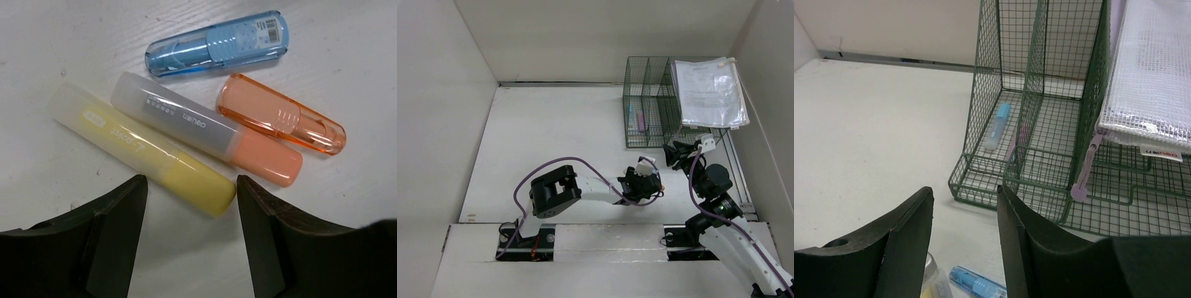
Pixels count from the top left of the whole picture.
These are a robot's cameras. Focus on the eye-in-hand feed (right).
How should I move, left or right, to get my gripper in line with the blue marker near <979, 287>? right
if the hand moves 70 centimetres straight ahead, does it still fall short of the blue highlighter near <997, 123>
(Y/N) N
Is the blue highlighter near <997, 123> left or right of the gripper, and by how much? 5.2 centimetres to the right
